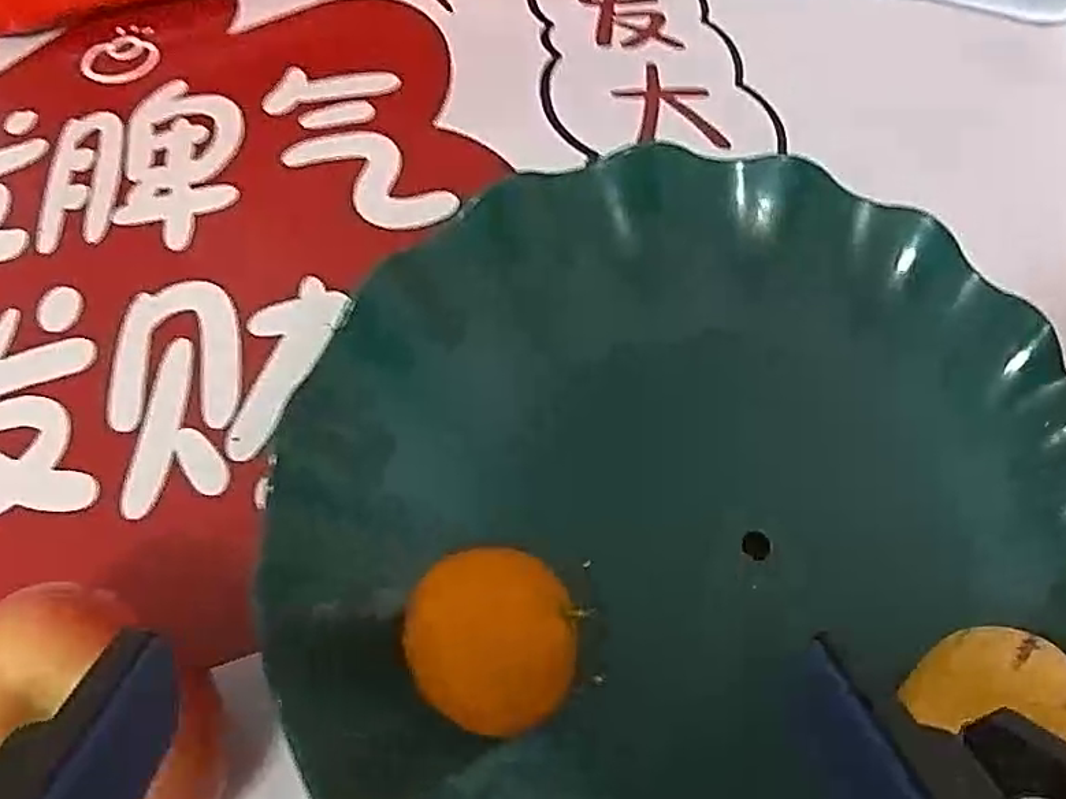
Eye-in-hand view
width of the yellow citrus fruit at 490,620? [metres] 0.035
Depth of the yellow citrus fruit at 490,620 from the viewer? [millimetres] 163
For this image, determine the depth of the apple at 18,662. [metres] 0.138
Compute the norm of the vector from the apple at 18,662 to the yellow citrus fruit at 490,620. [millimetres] 93
